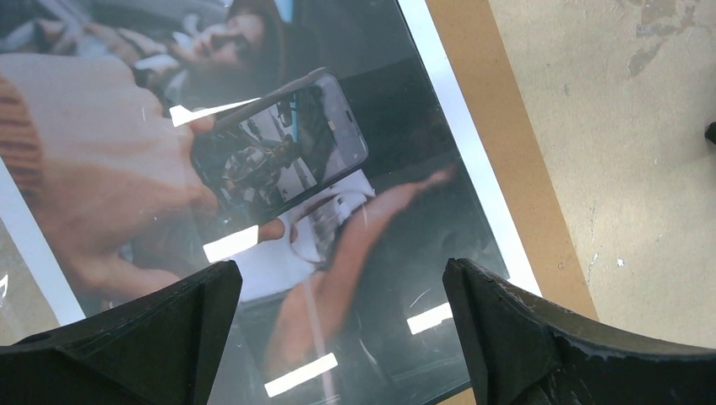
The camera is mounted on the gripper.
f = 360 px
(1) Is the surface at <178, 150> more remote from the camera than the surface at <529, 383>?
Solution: yep
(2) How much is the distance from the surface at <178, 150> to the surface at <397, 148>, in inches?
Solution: 5.5 in
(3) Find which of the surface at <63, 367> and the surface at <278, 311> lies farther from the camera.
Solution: the surface at <278, 311>
